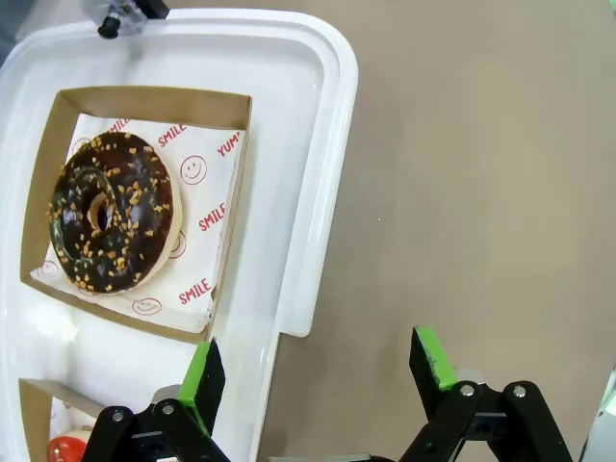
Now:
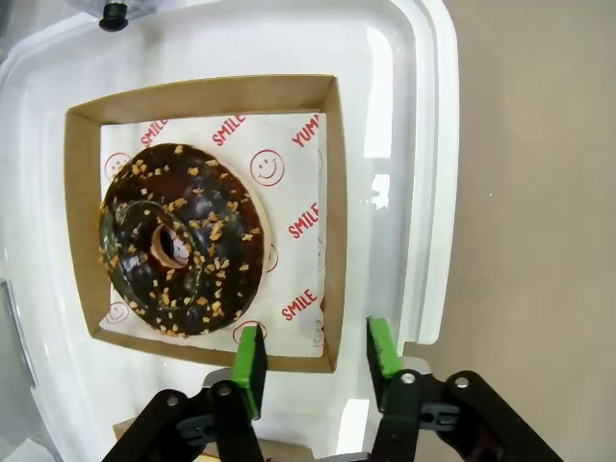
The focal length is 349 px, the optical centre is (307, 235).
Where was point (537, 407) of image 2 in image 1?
hidden
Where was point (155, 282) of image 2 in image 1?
[82, 236]
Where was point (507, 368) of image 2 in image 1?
[391, 393]
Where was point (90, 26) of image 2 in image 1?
[92, 33]
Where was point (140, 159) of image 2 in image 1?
[98, 137]
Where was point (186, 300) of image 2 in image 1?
[99, 252]
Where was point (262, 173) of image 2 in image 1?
[188, 174]
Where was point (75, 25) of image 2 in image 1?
[81, 29]
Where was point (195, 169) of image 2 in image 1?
[134, 149]
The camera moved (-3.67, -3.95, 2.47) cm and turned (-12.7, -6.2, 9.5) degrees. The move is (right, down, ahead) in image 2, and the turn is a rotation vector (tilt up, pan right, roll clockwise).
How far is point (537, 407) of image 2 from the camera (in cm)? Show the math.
Same point in image 1: hidden, so can't triangulate
Estimated depth: about 17.8 cm
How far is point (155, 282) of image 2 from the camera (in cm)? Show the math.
Same point in image 1: (82, 236)
Lens distortion: too large to triangulate
Estimated depth: about 15.1 cm
